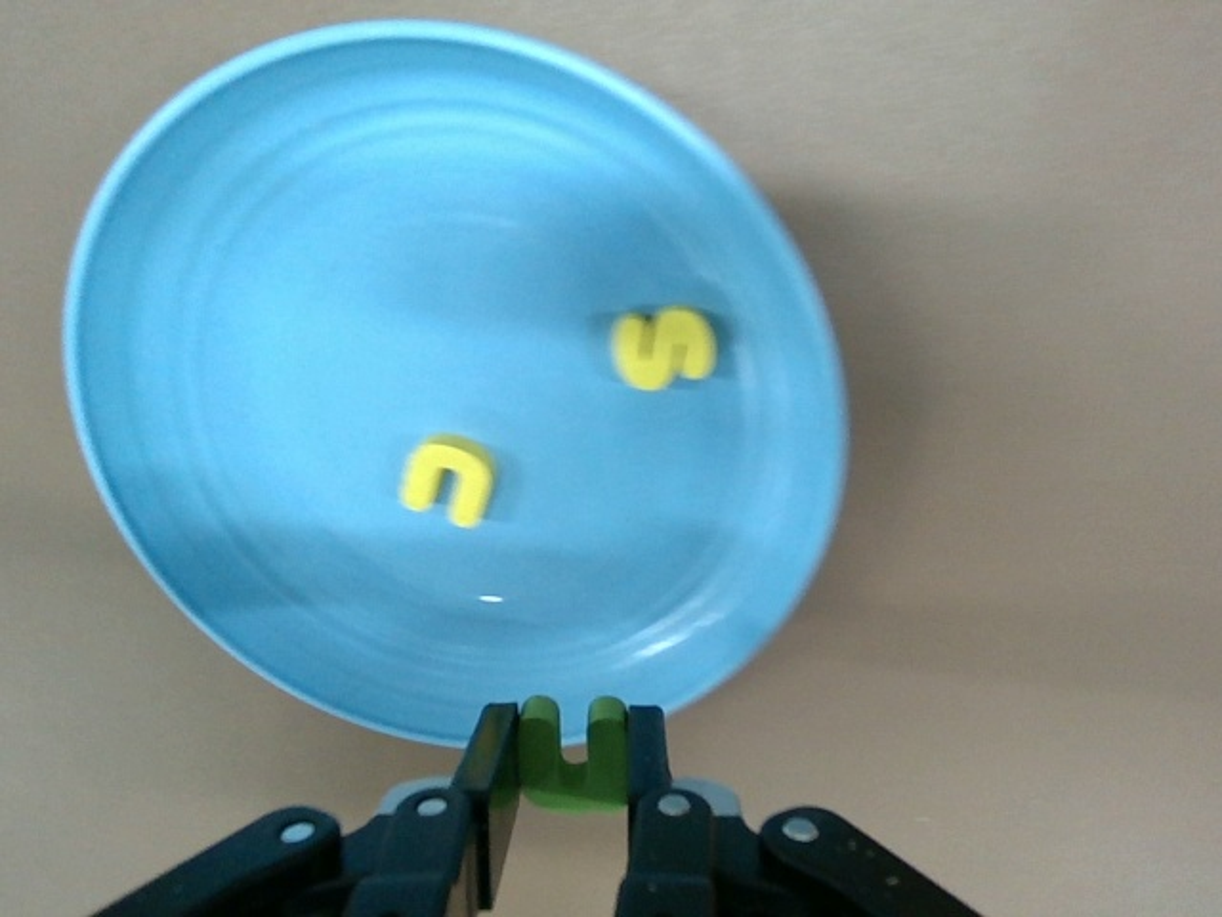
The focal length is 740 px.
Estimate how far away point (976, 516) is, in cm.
21.2
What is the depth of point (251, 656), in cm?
22.0
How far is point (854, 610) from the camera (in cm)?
22.8
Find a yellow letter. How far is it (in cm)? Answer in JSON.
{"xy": [443, 453], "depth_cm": 20.4}
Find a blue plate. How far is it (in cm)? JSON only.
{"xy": [379, 239], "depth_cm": 18.5}
